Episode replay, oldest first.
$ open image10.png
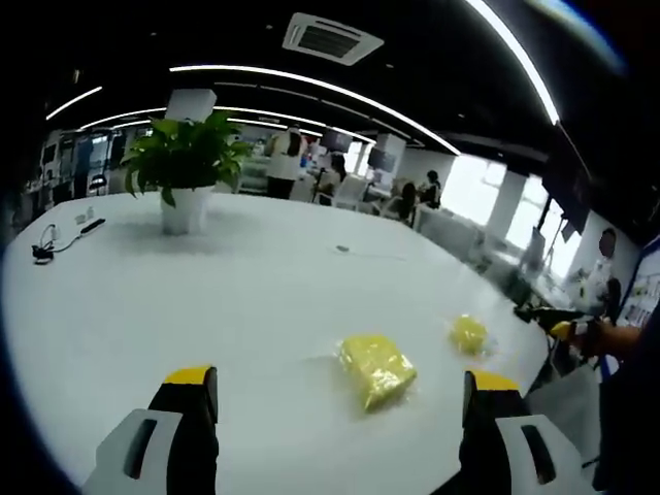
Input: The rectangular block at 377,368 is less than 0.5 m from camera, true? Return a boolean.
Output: true
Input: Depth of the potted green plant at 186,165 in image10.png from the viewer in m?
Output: 0.356 m
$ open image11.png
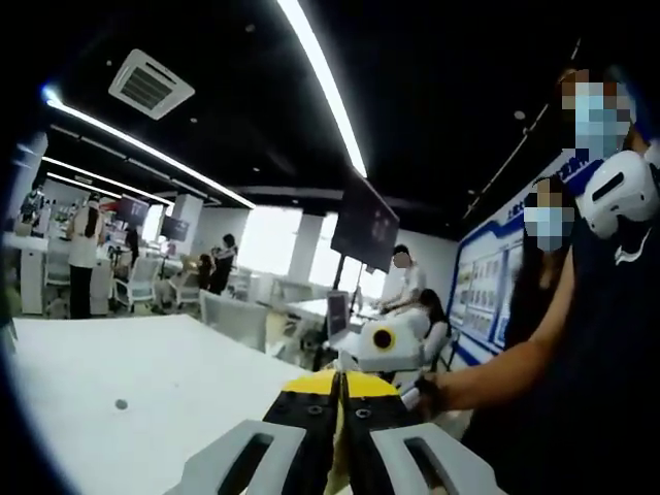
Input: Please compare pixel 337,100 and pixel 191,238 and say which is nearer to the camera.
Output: pixel 337,100
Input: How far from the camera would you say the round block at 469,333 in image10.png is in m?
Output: 0.358 m
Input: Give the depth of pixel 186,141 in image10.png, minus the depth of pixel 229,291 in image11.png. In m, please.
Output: -3.762 m
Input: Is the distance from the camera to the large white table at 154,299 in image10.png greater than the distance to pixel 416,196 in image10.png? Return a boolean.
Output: false
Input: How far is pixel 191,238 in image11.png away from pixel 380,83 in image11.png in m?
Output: 5.963 m
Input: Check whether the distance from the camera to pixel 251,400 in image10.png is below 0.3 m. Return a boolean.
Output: true
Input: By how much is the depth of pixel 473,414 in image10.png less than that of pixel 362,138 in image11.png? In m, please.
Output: 2.242 m
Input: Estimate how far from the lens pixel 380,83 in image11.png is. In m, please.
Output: 1.375 m
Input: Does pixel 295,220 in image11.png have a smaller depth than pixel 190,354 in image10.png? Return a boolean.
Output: false
